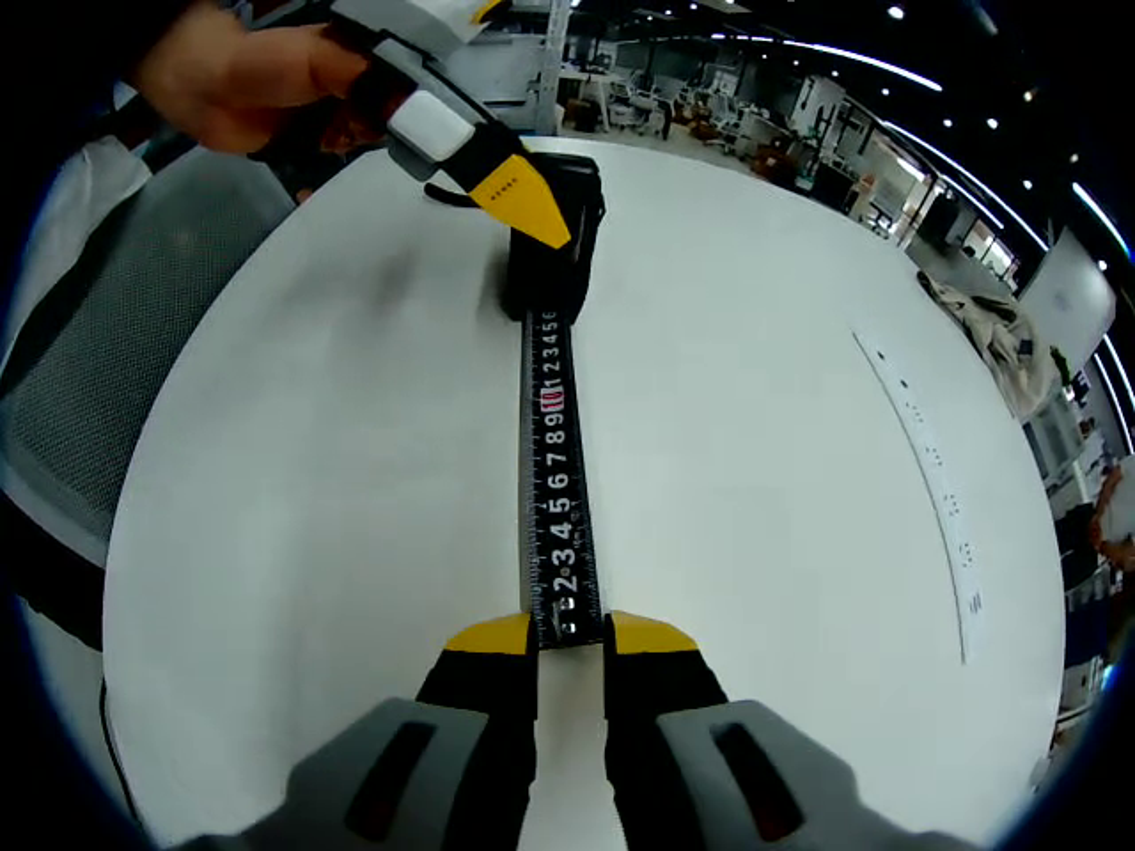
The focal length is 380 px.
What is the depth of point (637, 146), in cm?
285.8
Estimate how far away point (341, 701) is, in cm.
9.5
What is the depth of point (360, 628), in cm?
11.2
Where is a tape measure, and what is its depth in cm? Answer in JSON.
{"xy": [557, 513], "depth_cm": 13.3}
